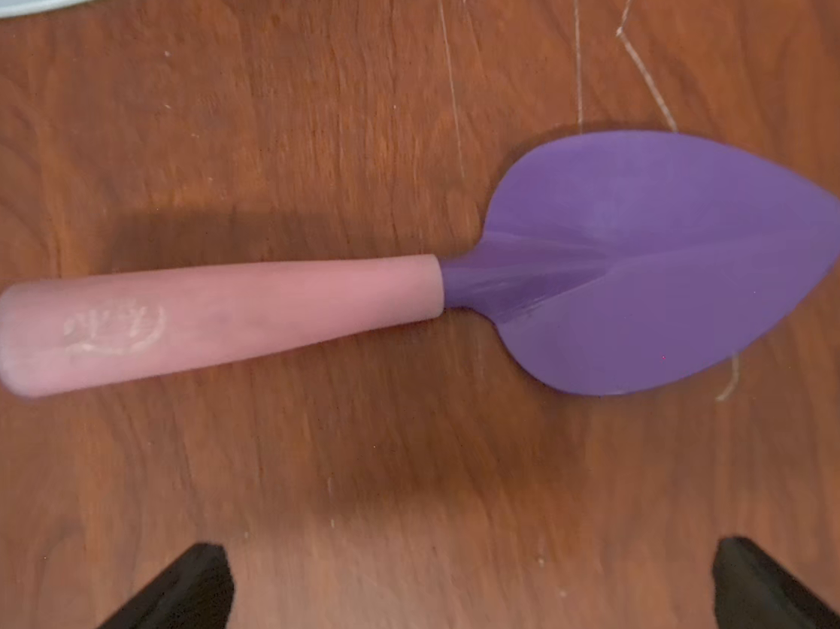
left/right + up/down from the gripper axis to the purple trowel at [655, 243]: right by 5.2 cm and up by 3.1 cm
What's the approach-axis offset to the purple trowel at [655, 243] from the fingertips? about 7.7 cm
